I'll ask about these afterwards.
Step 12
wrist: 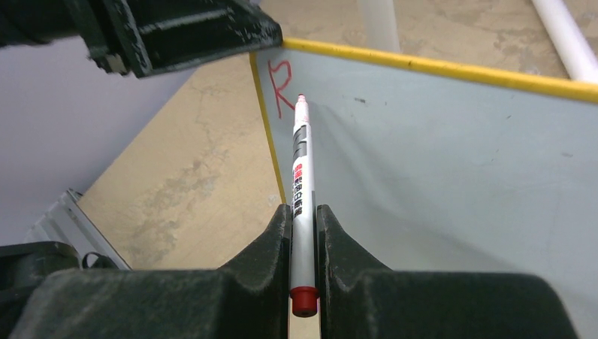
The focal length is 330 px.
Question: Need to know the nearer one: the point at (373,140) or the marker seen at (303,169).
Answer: The marker seen at (303,169).

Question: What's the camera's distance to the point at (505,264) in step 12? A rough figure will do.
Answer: About 183 millimetres.

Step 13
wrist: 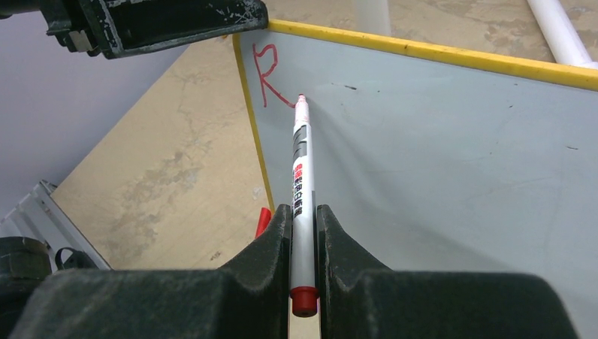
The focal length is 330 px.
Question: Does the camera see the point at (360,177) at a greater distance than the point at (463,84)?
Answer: Yes.

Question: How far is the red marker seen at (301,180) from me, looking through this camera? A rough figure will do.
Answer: About 148 millimetres.

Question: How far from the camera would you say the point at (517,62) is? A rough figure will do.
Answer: About 122 millimetres.

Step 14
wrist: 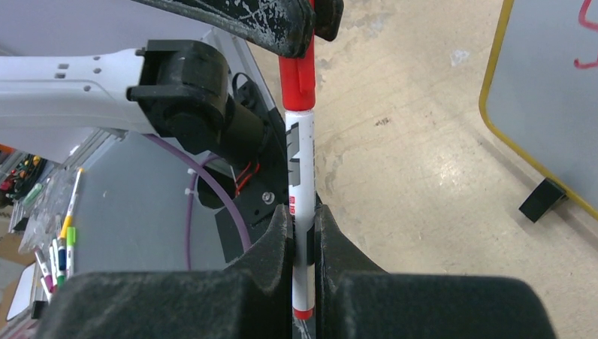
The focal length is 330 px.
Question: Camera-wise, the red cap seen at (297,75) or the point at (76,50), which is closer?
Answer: The red cap seen at (297,75).

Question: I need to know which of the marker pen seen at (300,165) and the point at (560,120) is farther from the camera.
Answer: The point at (560,120).

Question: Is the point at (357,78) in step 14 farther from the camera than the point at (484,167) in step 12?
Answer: Yes.

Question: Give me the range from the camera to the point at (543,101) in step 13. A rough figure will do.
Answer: About 122 millimetres.

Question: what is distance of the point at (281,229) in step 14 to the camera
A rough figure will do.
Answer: About 114 millimetres.

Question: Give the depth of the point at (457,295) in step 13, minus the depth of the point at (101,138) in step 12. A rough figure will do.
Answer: -548 millimetres.

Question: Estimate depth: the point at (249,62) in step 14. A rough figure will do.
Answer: About 477 millimetres.

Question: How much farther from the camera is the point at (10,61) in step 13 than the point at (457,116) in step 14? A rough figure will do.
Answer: 187 millimetres.

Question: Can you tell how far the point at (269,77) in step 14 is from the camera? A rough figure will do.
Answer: About 443 millimetres.

